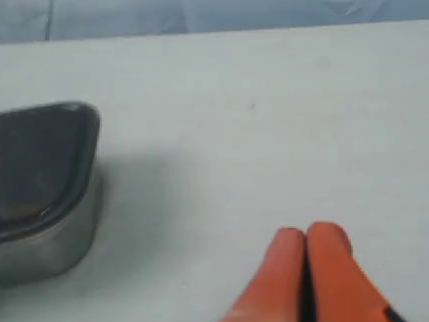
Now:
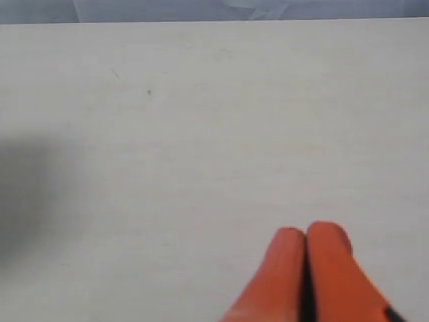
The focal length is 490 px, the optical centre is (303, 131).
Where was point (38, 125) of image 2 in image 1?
[156, 139]
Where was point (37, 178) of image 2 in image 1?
[157, 195]
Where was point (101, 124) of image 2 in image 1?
[210, 138]
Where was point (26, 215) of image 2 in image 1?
[149, 232]
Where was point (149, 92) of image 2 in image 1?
[252, 103]
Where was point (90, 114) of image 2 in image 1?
[200, 127]
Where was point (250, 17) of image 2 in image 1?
[348, 13]
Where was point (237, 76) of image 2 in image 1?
[337, 84]
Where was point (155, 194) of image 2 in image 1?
[261, 215]
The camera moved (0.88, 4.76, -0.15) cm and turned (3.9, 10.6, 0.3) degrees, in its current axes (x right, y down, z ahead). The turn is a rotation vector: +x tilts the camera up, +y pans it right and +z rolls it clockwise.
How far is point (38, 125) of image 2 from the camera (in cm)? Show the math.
In image 1: (156, 139)
Lens distortion: small
With the camera's turn undone = (156, 139) rotated by (-3.9, -10.6, -0.3) degrees = (49, 176)
Parallax in y = 176 - 125 = 51 px
Pixels from centre = 176 - 131 = 45 px
Depth = (focal length * move down - pixels from centre * move ahead) / parallax = (490 * 4.76 - 45 * (-0.15)) / 51 = (2332.4 - (-6.75)) / 51 = 2339.15 / 51 = 45.9 cm
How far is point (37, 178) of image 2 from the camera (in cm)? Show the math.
In image 1: (157, 195)
Lens distortion: small
With the camera's turn undone = (157, 195) rotated by (-3.9, -10.6, -0.3) degrees = (49, 237)
Parallax in y = 237 - 178 = 59 px
Pixels from centre = 237 - 131 = 106 px
Depth = (focal length * move down - pixels from centre * move ahead) / parallax = (490 * 4.76 - 106 * (-0.15)) / 59 = (2332.4 - (-15.9)) / 59 = 2348.3 / 59 = 39.8 cm
